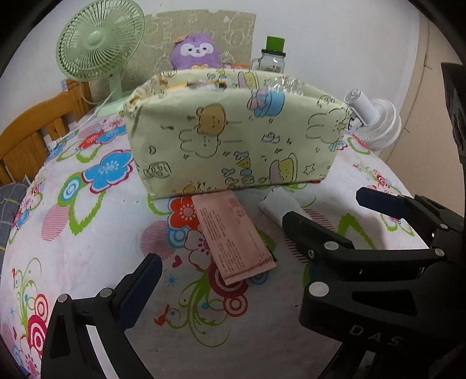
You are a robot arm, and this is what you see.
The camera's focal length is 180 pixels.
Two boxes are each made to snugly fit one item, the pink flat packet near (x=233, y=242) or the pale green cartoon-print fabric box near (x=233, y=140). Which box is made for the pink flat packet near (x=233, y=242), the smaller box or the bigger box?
the smaller box
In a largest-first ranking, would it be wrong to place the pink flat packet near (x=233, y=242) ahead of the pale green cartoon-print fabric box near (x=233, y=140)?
yes
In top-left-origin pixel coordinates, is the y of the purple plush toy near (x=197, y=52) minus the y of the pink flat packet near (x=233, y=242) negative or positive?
negative
